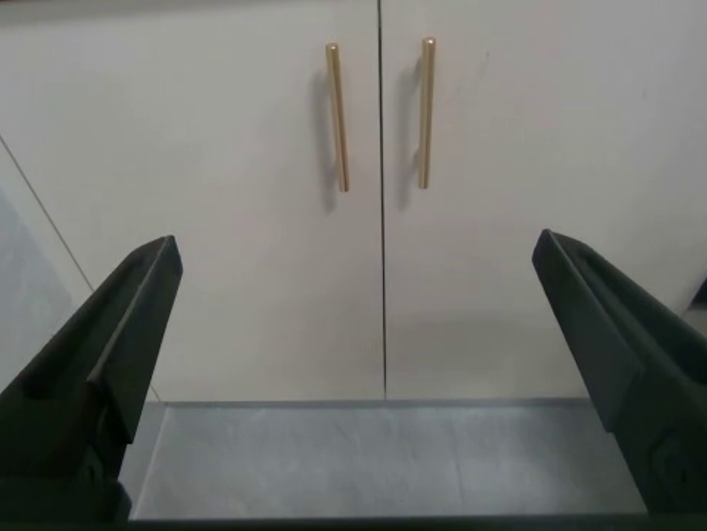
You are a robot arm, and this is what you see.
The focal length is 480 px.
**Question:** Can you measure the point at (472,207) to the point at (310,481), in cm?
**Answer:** About 57.0 cm

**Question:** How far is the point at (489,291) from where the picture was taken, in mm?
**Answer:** About 630 mm

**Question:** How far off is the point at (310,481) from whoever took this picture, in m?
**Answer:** About 0.831 m

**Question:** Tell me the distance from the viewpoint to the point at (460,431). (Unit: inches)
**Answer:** About 34.8 in

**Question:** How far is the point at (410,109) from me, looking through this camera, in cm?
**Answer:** About 45.0 cm

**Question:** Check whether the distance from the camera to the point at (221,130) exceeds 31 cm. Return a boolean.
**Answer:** True

